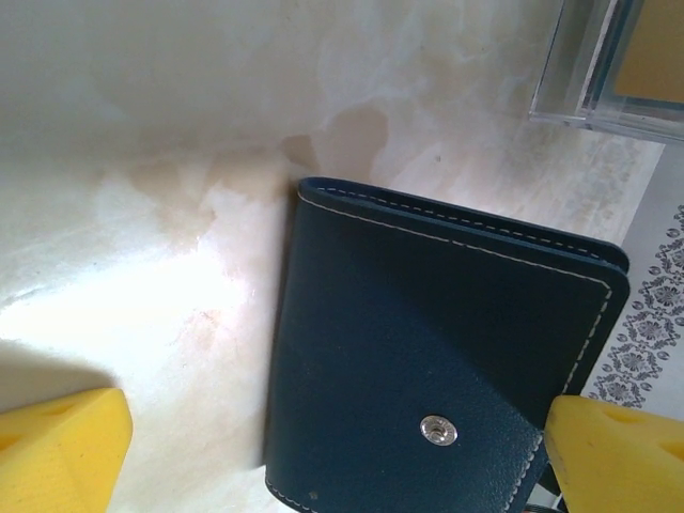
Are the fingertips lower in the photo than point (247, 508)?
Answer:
No.
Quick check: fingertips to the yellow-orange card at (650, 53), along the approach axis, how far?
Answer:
10.8 centimeters forward.
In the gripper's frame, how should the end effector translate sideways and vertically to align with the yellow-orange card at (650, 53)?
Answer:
11.8 centimeters right and 7.3 centimeters up.
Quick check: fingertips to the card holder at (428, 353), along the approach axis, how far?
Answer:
1.2 centimeters forward.
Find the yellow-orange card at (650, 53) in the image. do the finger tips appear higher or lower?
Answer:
Lower.
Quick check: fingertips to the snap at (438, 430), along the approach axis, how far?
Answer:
0.9 centimeters forward.
